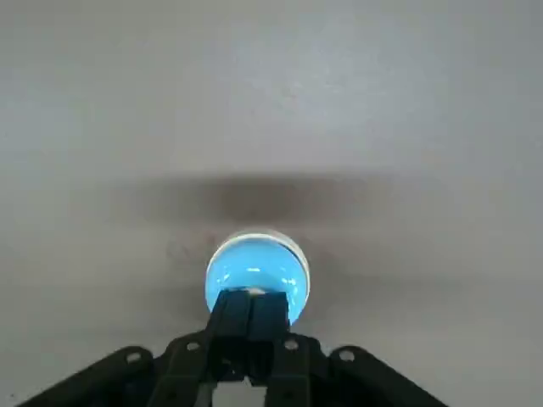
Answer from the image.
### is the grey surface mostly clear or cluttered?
mostly clear

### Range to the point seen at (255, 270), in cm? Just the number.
17.6

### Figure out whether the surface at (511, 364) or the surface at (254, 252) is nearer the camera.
surface at (254, 252)

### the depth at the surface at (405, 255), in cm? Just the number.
20.1

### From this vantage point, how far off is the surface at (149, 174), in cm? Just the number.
19.9

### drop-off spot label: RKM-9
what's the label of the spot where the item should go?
it should go to the spot labelled RKM-9.

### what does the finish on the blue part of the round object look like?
it's smooth and glossy with bright light reflections.

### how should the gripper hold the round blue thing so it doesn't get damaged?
gently, without squeezing hard

